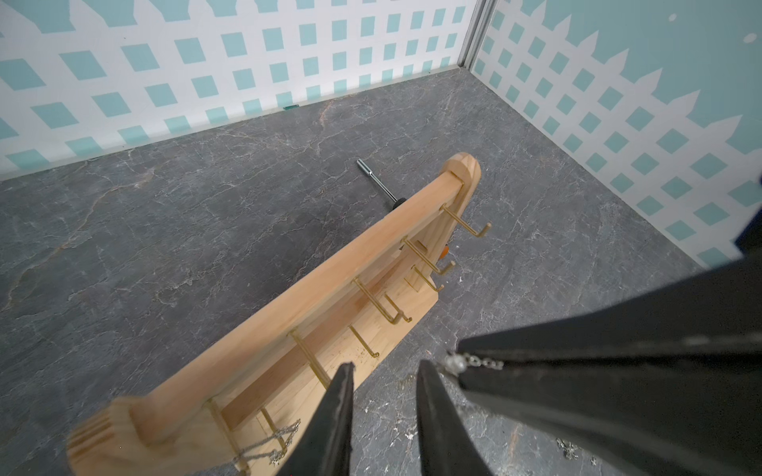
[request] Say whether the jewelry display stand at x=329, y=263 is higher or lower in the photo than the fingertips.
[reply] Higher.
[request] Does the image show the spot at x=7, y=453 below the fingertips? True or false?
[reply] True.
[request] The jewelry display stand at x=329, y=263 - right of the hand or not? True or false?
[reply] False.
